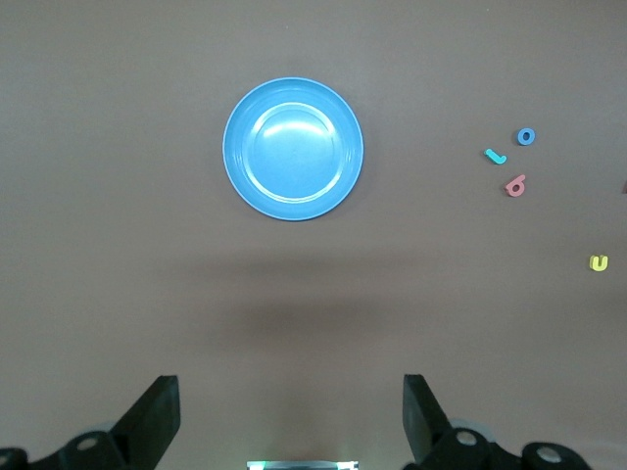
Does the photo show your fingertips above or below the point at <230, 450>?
The fingertips appear above the point at <230, 450> in the photo.

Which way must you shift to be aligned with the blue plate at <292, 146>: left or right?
For alignment with the blue plate at <292, 146>, the direction of travel is left.

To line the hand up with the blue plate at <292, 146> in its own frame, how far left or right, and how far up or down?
To line the gripper up with the blue plate at <292, 146> in its own frame, it should move 1.0 in left and 6.4 in up.

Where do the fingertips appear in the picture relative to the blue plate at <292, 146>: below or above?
The fingertips appear below the blue plate at <292, 146> in the picture.

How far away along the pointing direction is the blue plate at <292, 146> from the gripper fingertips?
The blue plate at <292, 146> lies ahead of the gripper tips, along the gripper axis, by 16.0 in.

